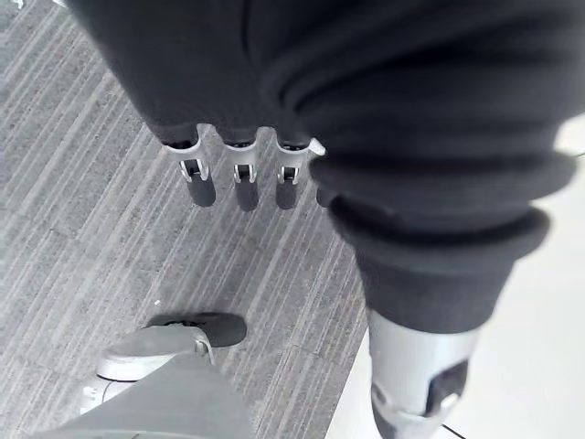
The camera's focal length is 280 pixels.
Has the point at column 494, row 378 got more than 80 cm of space between it and the camera? Yes or no? No.
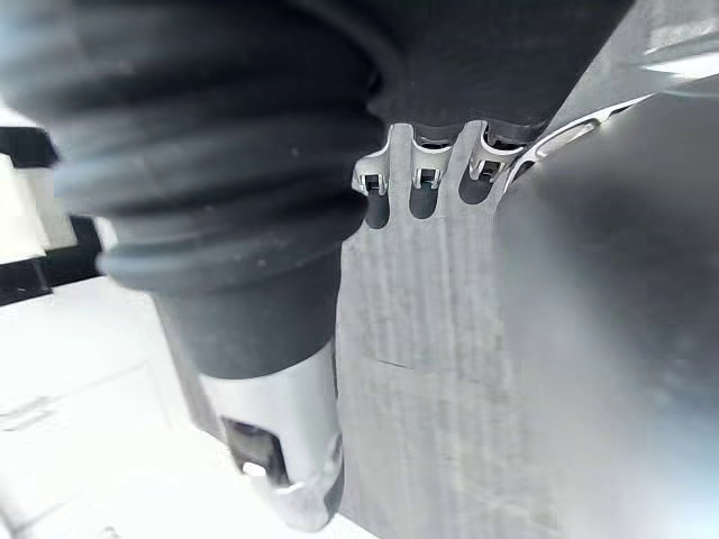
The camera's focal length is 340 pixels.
Has the point at column 615, row 374 got more than 10 cm of space between it and the camera? Yes or no? Yes.
